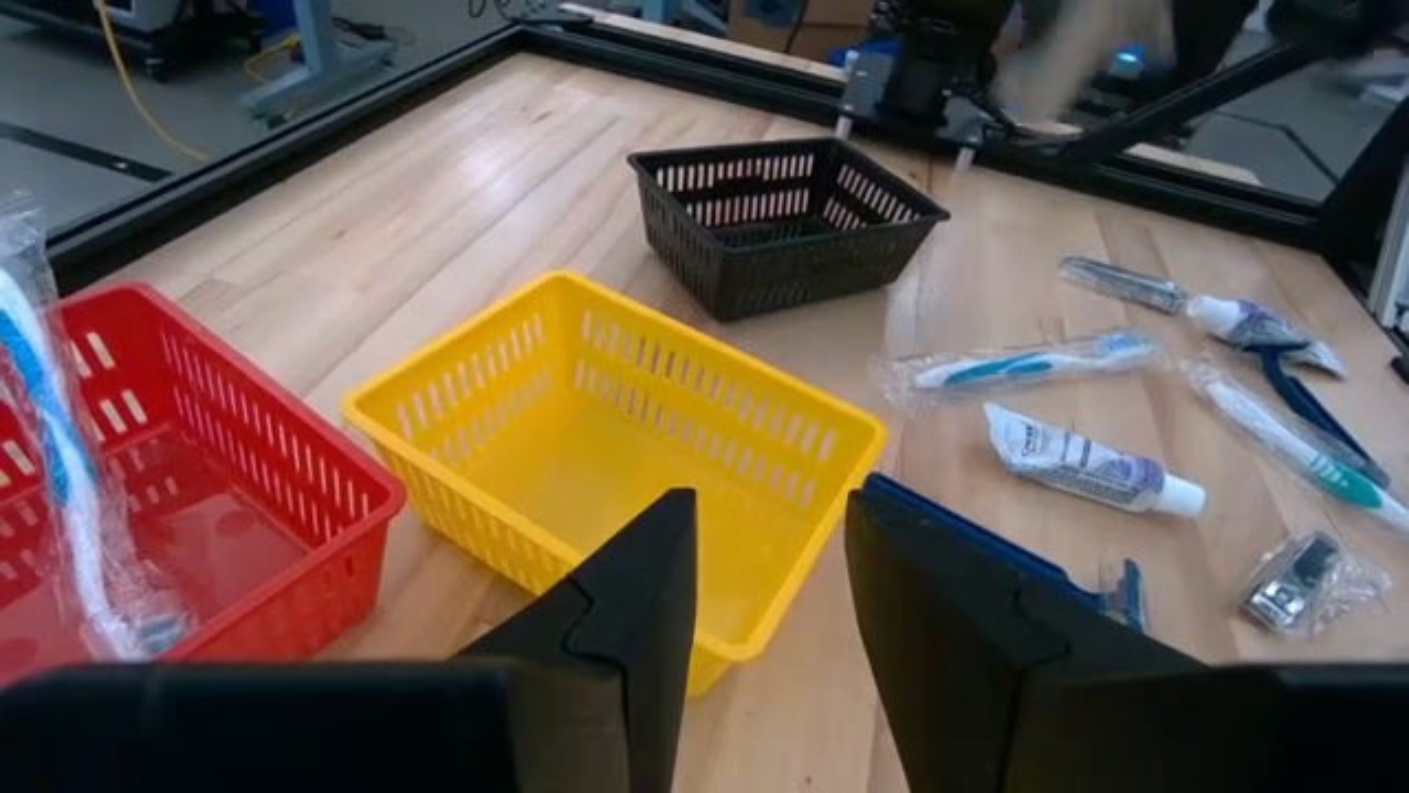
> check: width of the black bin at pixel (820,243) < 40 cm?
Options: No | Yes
Yes
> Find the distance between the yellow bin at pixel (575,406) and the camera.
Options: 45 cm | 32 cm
32 cm
